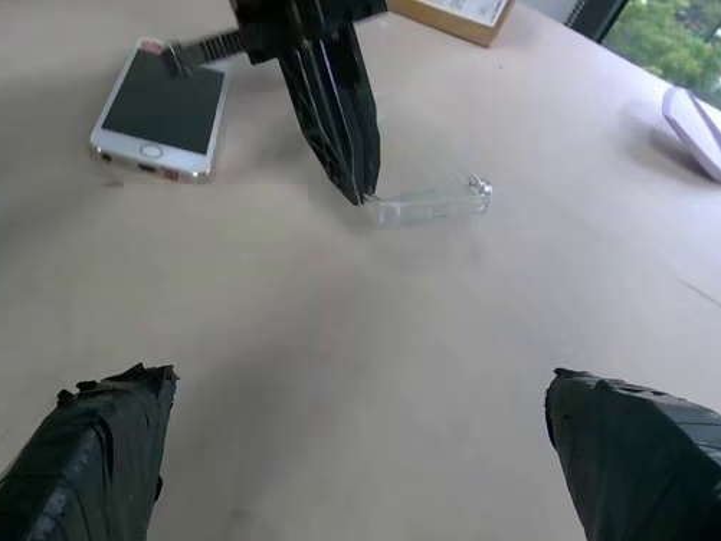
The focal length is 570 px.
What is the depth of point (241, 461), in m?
0.175
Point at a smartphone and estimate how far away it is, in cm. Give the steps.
Position in the image: (161, 107)
Opposite edges: (109, 95), (219, 120)
Size in pixels = sqrt((219 - 109)^2 + (120 - 95)^2) = 113 px
Actual size: about 5.2 cm
Depth = focal length * actual size / size in pixels = 570 * 5.2 / 113 = 26.2 cm
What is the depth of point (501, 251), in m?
0.275
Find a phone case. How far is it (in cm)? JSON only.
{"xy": [431, 202], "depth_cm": 28.4}
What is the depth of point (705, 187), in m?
0.415
